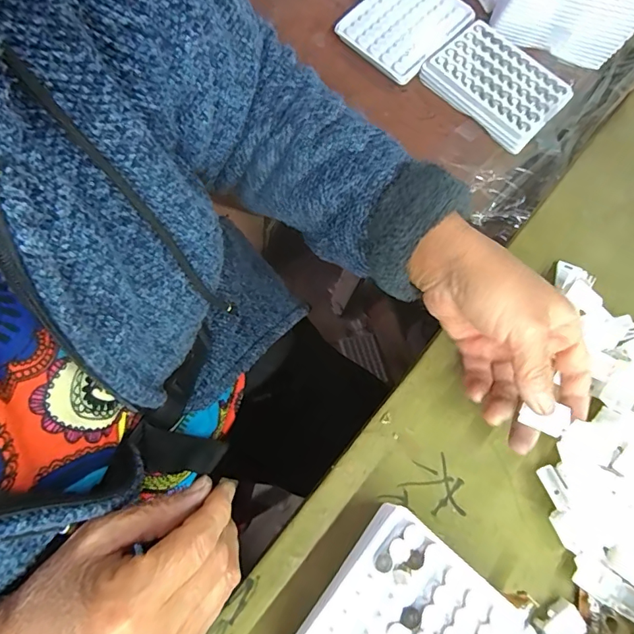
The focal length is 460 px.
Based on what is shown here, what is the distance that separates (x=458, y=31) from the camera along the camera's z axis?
0.468 metres

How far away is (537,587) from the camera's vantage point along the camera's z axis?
1.007ft

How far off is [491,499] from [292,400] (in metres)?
0.234

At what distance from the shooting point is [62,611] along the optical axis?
0.209 metres

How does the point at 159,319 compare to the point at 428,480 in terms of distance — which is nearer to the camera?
the point at 159,319

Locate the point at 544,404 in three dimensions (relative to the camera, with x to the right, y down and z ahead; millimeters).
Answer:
(136, 52, 278)

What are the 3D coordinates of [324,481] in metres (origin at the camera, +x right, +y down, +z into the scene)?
(0.005, 0.110, 0.316)

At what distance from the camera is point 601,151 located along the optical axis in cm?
41.0

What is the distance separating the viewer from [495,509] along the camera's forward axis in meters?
0.319

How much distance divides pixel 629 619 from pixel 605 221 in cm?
29.4

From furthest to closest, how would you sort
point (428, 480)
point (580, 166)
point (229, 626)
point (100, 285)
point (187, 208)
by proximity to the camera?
point (580, 166) → point (428, 480) → point (229, 626) → point (187, 208) → point (100, 285)

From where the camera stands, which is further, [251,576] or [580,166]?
[580,166]

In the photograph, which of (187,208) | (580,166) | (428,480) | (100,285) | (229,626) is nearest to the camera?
(100,285)

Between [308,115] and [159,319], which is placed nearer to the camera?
[159,319]

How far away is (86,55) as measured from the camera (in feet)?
0.576

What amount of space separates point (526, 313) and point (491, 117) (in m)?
0.263

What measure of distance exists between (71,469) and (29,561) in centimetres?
4.5

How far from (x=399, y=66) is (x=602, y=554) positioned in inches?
17.22

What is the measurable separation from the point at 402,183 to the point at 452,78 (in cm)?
24.0

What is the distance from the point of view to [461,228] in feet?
0.912

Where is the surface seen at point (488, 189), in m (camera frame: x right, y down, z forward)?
(0.163, -0.122, 0.436)

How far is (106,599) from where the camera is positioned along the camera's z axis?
0.202 metres

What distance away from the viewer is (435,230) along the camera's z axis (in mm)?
274
